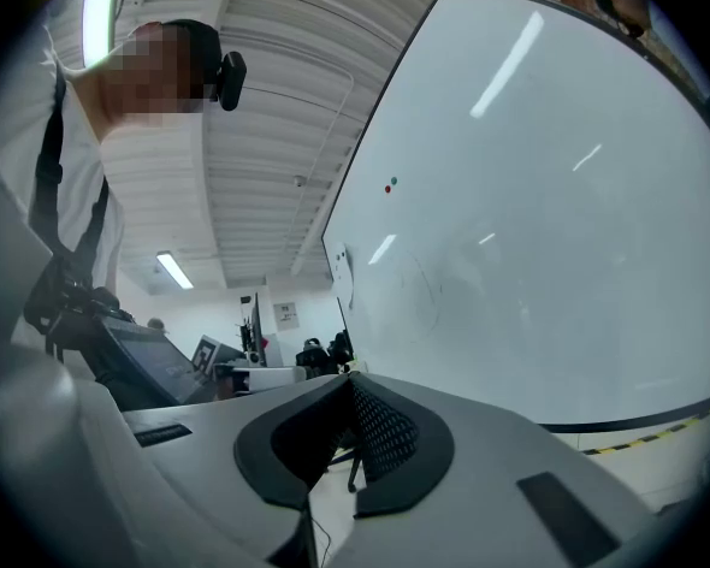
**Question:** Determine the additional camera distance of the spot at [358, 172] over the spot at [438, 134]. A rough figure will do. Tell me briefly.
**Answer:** My estimate is 0.3m.

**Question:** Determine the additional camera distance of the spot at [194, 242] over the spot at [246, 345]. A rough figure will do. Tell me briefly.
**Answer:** My estimate is 0.5m.

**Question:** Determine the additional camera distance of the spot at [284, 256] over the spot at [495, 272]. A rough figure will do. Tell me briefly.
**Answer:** My estimate is 3.5m.

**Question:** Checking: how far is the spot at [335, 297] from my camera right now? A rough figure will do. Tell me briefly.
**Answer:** Somewhere near 4.9m.

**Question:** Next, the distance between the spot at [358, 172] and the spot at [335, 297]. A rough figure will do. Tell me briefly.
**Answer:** approx 4.4m

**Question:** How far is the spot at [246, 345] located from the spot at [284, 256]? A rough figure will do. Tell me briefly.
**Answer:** About 2.3m, straight-line.

